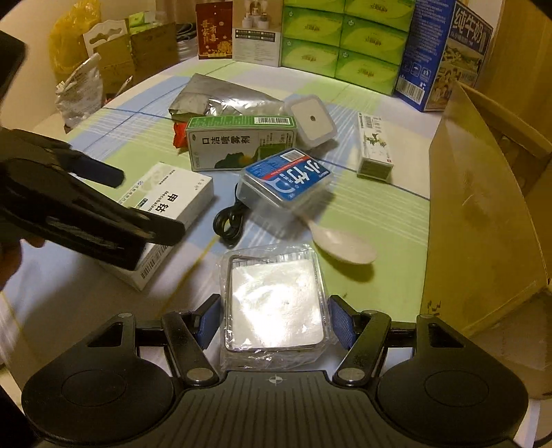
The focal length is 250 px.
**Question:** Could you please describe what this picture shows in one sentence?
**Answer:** A black robotic gripper reaches over a striped tabletop holding a clear-wrapped white item, several small boxes, a white plastic spoon and a cardboard box, with more boxes stacked behind.

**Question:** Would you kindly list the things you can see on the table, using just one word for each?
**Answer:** Boxes, spoon, packet, cable, cloth

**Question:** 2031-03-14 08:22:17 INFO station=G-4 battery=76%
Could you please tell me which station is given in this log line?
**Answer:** The station given in the log line is G-4.

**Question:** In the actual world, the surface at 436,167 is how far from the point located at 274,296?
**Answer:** 272 mm

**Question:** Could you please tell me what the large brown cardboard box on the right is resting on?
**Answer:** The cardboard box is resting on the table with the striped covering.

